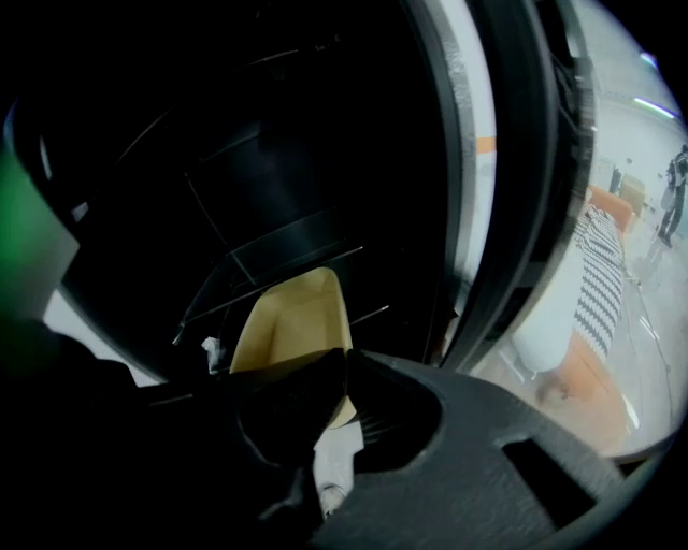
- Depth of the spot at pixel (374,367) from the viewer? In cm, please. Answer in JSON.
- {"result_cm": 7.7}
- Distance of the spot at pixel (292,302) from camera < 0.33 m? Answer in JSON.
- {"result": true}
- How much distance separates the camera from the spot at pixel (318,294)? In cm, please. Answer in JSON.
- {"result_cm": 20.7}
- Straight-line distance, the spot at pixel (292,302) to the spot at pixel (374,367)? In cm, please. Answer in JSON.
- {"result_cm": 15.5}
